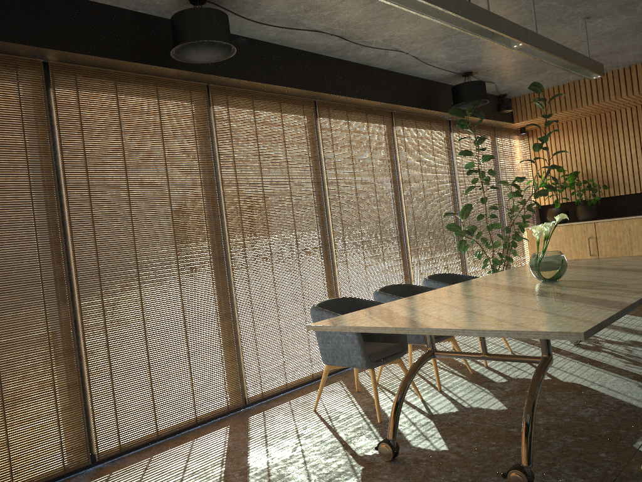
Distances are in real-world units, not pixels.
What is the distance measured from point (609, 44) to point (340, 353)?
5.40 meters

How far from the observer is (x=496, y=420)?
13.6ft

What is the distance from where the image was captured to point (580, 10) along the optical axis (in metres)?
5.65

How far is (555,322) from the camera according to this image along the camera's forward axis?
2847 mm

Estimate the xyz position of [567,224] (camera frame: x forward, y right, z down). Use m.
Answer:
(9.49, 4.21, -0.27)

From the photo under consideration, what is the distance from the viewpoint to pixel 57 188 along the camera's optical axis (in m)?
4.15

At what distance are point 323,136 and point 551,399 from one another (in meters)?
3.58

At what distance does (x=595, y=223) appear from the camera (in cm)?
920

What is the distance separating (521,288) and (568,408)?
96 cm

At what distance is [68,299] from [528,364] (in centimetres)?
431

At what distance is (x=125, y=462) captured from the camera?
419 cm

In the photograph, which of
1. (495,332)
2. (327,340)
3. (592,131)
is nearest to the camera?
(495,332)

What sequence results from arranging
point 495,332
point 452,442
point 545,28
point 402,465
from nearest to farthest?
point 495,332 → point 402,465 → point 452,442 → point 545,28

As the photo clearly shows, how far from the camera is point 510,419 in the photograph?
4131 millimetres

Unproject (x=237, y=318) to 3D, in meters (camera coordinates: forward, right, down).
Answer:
(5.24, -0.79, 0.73)

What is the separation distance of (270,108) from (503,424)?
146 inches

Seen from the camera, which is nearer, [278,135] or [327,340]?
[327,340]

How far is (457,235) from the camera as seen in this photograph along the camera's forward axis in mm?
8233

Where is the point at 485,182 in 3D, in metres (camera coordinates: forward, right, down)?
(8.14, 2.41, -0.85)

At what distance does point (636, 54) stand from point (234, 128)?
5777 millimetres

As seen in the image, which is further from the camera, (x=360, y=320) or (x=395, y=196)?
(x=395, y=196)

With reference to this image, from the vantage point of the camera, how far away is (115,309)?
4.39m

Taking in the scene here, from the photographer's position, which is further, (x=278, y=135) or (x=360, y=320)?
(x=278, y=135)
